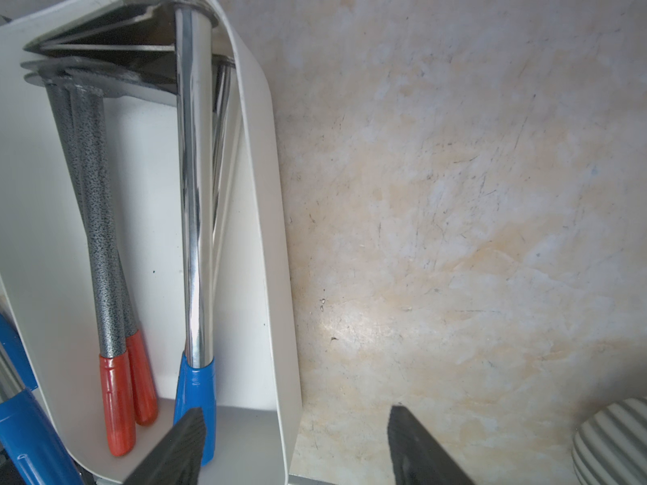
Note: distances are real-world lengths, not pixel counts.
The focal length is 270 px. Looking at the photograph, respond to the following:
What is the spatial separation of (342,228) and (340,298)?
60 millimetres

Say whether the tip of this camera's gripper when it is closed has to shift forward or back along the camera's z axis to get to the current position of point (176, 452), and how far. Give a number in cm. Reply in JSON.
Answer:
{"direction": "back", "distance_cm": 2.7}

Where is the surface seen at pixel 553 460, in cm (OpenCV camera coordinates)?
(19.5, 17.4, 24.4)

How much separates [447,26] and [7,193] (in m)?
0.361

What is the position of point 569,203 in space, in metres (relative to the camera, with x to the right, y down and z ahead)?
(0.165, -0.024, 0.202)

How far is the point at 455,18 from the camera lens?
0.191 metres

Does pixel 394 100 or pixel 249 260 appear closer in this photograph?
pixel 394 100

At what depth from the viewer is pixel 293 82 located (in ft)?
0.705

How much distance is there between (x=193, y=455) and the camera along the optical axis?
77mm

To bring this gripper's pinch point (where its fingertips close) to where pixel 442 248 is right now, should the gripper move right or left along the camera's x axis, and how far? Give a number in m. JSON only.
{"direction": "right", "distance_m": 0.100}

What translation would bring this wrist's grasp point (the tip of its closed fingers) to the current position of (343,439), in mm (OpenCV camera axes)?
(28, 138, 188)

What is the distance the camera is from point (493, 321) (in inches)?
8.98

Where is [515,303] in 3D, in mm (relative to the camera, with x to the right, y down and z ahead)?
(146, 44, 222)

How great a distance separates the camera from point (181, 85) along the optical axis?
16.2cm

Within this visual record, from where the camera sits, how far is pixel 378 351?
25.2 centimetres

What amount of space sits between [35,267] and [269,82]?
0.261 metres

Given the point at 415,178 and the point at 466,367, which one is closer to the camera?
the point at 415,178

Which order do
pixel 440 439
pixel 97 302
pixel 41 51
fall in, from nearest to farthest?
pixel 41 51
pixel 97 302
pixel 440 439

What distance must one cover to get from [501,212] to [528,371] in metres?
0.124

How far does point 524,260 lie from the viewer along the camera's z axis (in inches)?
8.45

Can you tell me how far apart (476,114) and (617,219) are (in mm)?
112

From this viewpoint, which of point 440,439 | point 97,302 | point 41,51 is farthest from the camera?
point 440,439

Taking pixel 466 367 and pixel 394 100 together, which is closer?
pixel 394 100

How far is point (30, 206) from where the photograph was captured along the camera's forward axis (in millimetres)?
223

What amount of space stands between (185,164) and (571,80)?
0.820ft

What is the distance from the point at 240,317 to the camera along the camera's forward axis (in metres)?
0.267

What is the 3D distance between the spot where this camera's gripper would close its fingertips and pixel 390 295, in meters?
0.160
